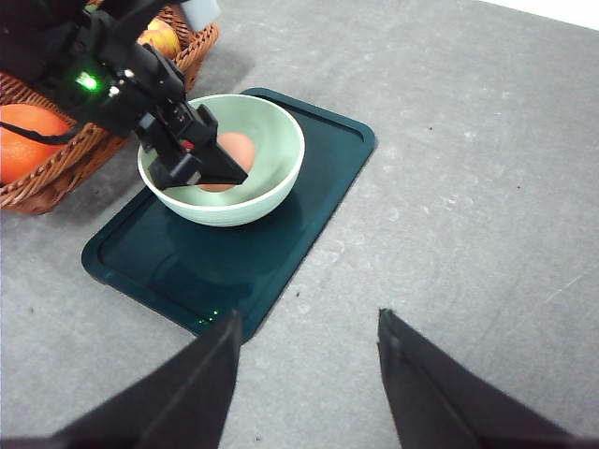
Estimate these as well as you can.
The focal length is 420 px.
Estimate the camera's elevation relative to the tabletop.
The camera is at 12.2 inches.

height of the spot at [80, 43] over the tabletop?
It's 6.8 inches up.

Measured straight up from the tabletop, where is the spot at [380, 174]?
It's 0.0 inches up.

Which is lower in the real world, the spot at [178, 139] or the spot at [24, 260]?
The spot at [24, 260] is lower.

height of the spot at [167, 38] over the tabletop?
It's 2.7 inches up.

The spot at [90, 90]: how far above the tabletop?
It's 6.0 inches up.

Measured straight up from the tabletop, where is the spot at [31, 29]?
Its height is 7.4 inches.

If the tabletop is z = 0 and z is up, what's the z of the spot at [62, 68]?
It's 6.4 inches up.

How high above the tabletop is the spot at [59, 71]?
It's 6.4 inches up.

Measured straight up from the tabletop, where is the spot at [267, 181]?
It's 0.8 inches up.

